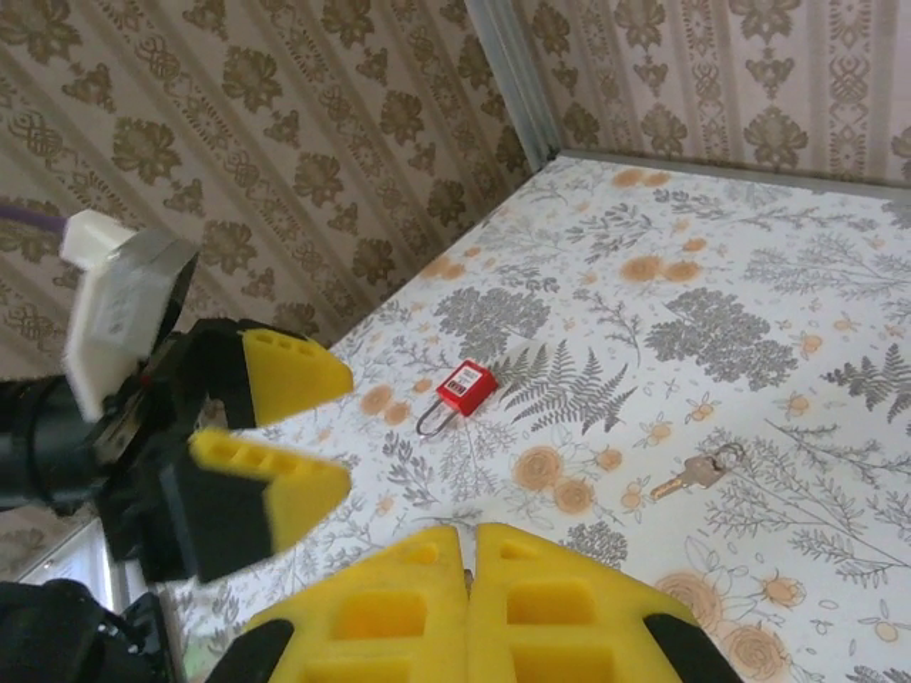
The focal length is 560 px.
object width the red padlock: 40 mm
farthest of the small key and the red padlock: The red padlock
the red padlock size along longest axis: 90 mm
